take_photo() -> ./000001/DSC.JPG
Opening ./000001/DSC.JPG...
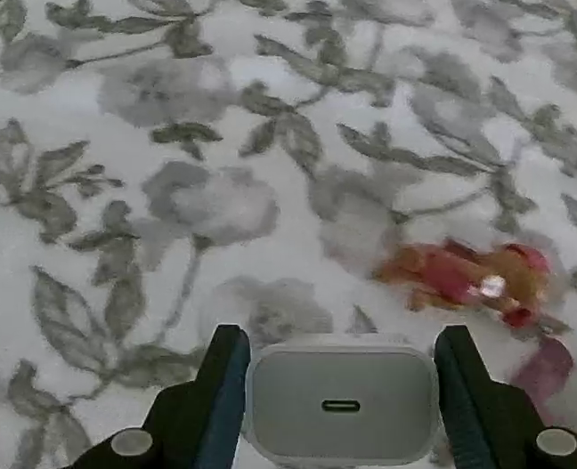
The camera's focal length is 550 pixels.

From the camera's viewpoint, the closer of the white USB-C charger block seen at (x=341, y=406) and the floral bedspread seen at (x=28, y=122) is the white USB-C charger block.
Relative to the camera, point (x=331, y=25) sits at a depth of 32.0 centimetres.
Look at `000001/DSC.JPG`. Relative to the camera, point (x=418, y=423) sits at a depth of 10.8 centimetres.
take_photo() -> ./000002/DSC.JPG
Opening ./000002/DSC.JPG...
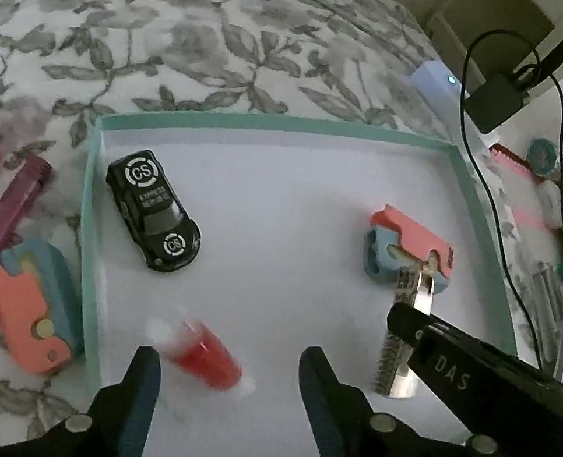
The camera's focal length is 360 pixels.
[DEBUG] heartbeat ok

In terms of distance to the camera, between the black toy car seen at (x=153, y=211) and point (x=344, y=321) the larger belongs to point (x=344, y=321).
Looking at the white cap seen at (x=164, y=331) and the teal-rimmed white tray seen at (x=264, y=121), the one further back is the teal-rimmed white tray.
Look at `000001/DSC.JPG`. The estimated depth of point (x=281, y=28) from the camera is 31.5 centimetres.
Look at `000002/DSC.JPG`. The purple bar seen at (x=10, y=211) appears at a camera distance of 16.4 centimetres.
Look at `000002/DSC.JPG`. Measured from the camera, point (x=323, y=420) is 8.6 centimetres away.
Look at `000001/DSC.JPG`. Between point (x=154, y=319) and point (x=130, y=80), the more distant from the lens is point (x=130, y=80).
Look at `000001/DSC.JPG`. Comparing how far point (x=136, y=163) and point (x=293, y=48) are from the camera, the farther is point (x=293, y=48).
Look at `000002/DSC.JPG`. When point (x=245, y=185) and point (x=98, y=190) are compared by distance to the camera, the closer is point (x=98, y=190).
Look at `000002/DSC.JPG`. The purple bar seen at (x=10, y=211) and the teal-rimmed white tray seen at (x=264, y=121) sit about 16.7 centimetres from each other.
